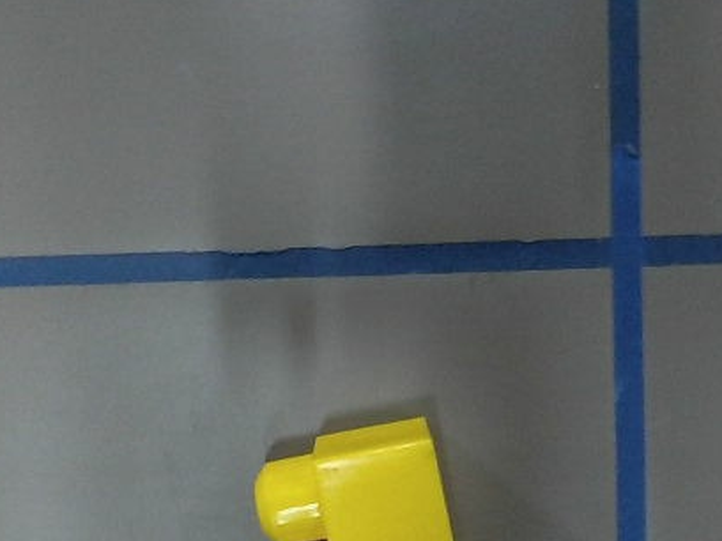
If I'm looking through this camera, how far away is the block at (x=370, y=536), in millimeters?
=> 241 millimeters from the camera.
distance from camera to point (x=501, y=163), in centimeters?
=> 26.8 centimeters, roughly.
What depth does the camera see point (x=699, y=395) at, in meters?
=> Estimated at 0.270 meters.
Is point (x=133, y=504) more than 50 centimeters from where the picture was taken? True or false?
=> False
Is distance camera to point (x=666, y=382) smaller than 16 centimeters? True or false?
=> False
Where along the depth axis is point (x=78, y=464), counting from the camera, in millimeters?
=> Estimated at 272 millimeters.
